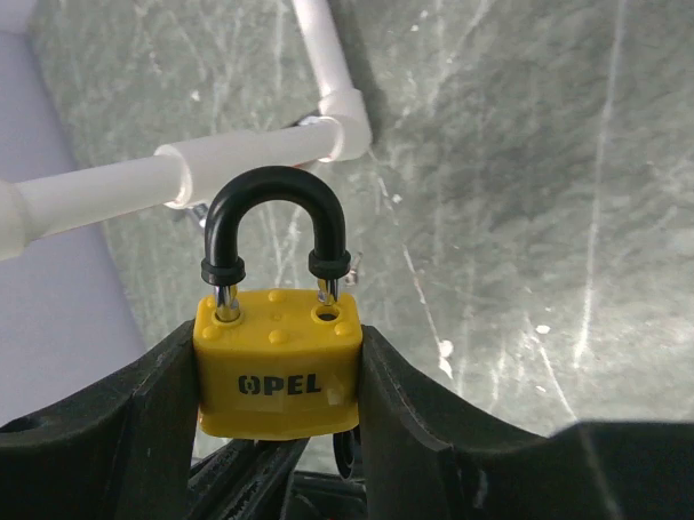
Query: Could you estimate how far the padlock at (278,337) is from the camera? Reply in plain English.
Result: Approximately 12.6 centimeters.
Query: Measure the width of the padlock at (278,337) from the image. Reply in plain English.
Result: Something like 4.3 centimeters.
